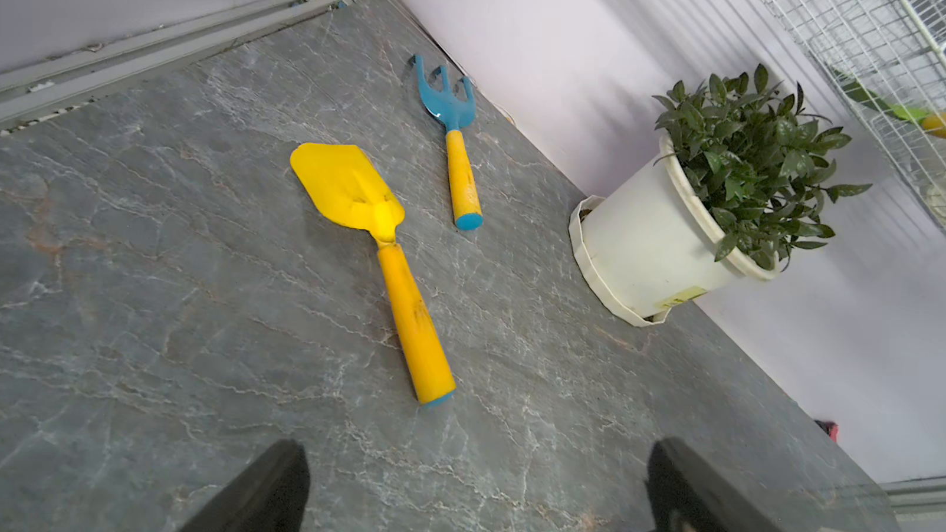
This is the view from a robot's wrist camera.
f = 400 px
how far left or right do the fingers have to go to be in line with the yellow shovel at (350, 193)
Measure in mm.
84 mm to the left.
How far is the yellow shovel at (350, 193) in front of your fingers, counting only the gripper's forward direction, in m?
0.20 m.
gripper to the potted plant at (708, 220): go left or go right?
Right.
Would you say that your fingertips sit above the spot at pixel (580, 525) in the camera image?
Yes.
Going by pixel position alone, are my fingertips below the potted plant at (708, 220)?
Yes.
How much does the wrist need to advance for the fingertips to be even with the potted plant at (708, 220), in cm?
25 cm.
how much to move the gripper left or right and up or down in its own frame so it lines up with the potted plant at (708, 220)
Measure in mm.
203 mm to the right / 56 mm down.
